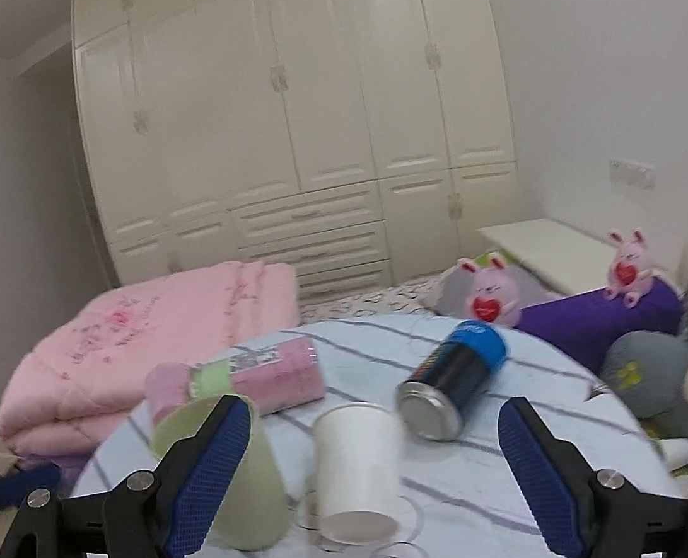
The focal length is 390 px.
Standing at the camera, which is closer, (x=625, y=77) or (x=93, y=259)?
(x=625, y=77)

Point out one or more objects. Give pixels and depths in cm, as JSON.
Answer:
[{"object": "blue can", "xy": [451, 380], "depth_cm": 29.8}]

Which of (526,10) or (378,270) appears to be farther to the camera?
(378,270)

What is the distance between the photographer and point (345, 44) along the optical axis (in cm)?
173.0

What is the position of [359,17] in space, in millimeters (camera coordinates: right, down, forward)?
(56, -1352, 1681)

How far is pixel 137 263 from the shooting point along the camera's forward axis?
2.031m

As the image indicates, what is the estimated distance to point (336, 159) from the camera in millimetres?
1937

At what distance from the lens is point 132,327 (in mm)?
1128

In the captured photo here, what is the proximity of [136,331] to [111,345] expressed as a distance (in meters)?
0.113

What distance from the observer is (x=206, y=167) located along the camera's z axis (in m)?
1.900

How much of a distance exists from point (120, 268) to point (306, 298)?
114.0 centimetres

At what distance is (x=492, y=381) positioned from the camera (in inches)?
13.03

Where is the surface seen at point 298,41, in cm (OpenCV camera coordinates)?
(-24.9, -121.4, 171.1)

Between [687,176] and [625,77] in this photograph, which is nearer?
[687,176]

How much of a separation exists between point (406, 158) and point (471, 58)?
0.685m

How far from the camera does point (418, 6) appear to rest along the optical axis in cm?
166.5

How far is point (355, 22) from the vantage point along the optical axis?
168.9 cm

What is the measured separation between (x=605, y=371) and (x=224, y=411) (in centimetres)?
80.6
